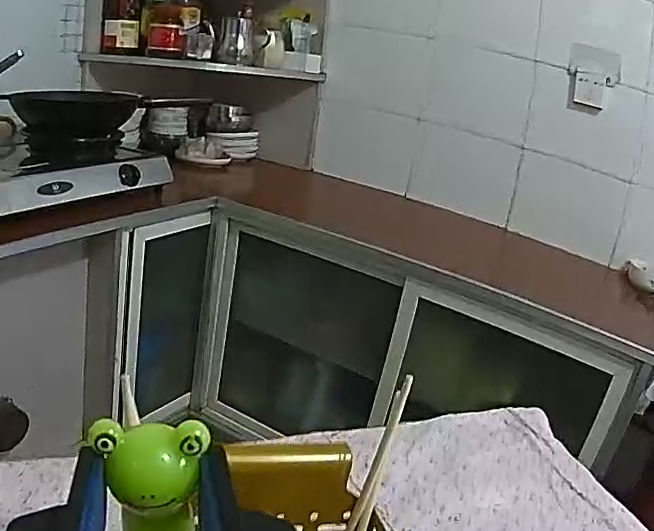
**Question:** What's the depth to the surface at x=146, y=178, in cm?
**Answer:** 136.2

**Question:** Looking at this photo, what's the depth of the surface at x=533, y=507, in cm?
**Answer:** 60.2

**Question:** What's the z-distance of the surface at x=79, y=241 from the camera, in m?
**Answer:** 1.228

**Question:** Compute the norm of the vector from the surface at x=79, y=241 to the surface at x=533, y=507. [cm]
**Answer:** 102.4

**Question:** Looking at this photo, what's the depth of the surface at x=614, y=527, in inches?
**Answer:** 22.9

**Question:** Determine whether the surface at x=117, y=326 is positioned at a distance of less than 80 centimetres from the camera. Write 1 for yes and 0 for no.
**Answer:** 0

